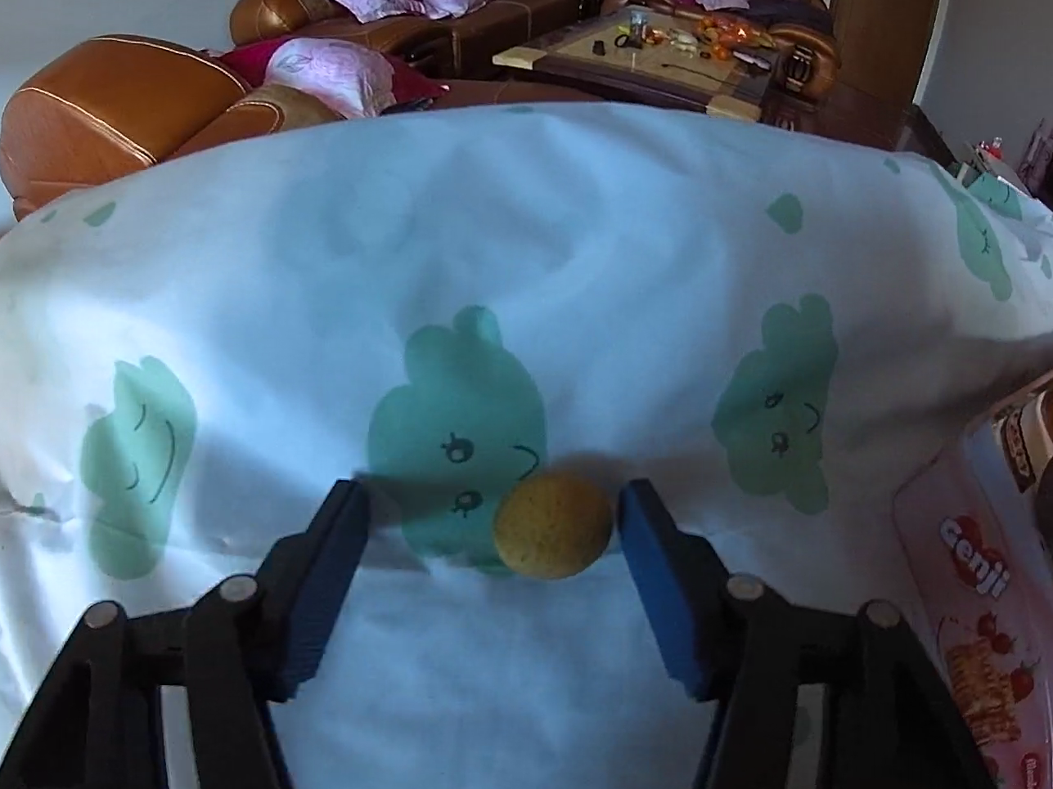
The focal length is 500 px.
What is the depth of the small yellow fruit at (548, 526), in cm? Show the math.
Physical span: about 2.7 cm
Endpoints: (494, 526), (612, 526)
Apparent span = 612 - 494 = 118 px
Depth = focal length * physical span / apparent span = 500 * 2.7 / 118 = 11.4 cm
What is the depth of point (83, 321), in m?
0.112
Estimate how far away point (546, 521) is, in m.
0.106
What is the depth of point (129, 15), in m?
1.246
